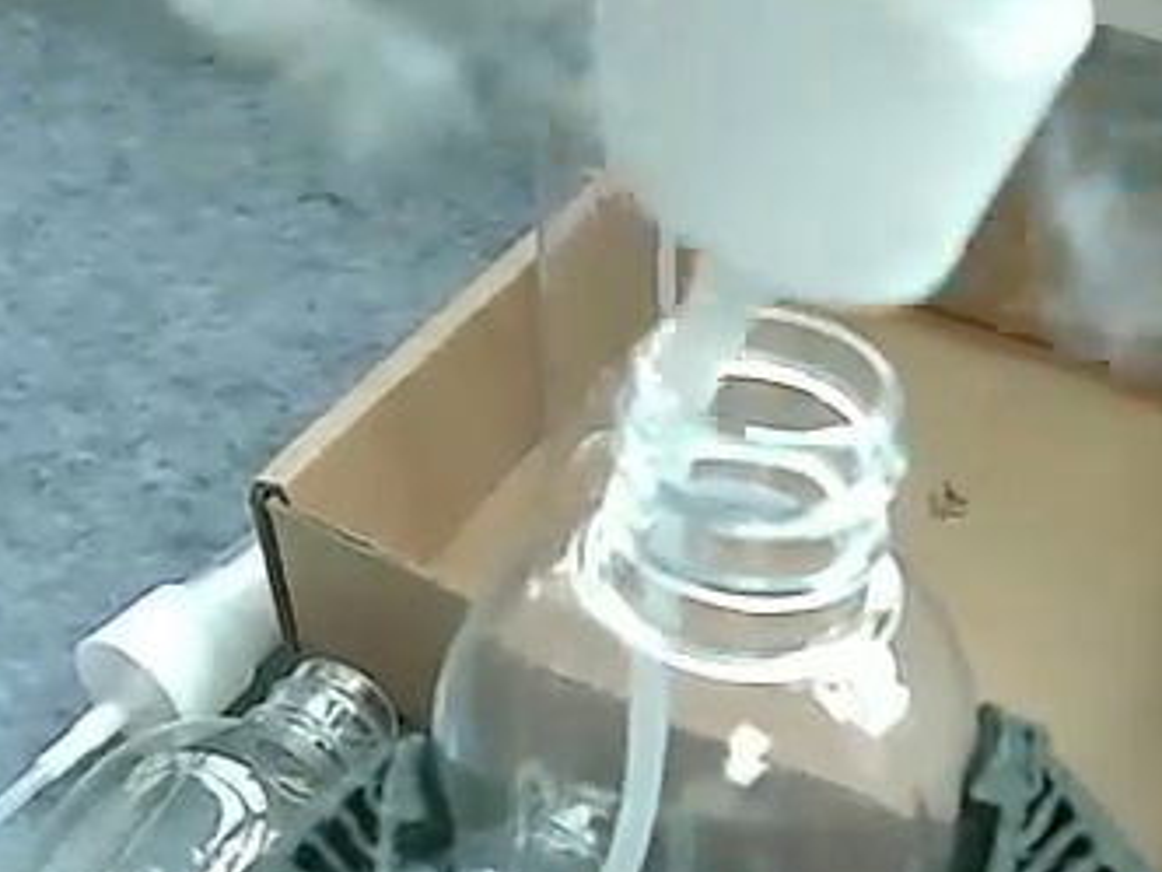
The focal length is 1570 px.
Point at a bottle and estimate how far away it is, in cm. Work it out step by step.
Location: (705, 726)
Edges: (451, 801), (950, 830)
Apparent span = √((950 - 451)² + (830 - 801)²) = 500 px
True span ≈ 3.8 cm
Depth = focal length · true span / apparent span = 1570 · 3.8 / 500 = 11.9 cm
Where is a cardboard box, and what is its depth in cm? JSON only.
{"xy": [1142, 551], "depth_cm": 29.7}
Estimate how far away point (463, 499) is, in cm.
29.0
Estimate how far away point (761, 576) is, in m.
0.11
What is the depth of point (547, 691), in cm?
11.4
